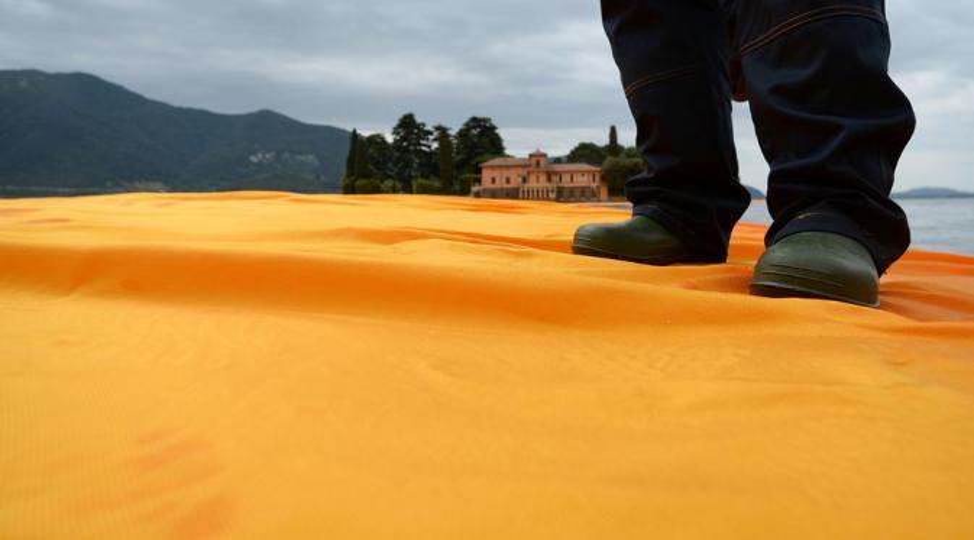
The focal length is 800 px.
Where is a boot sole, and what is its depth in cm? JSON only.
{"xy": [801, 293], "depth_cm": 81.0}
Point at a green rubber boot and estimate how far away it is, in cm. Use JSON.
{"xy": [818, 270], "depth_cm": 80.9}
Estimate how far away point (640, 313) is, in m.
0.792
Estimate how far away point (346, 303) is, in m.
0.796
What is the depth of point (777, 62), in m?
0.827
